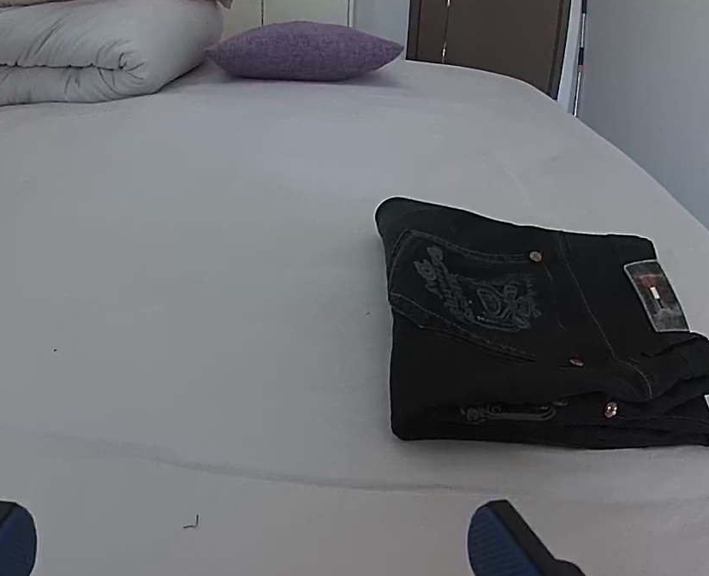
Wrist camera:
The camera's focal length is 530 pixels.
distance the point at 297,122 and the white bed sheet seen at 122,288 approx. 50.5cm
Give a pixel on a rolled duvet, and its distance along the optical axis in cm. 70,40, 91.9cm
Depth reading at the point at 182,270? approx. 39.1cm
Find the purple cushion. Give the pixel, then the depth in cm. 306,50, 109.8cm
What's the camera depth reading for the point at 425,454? approx. 25.8cm
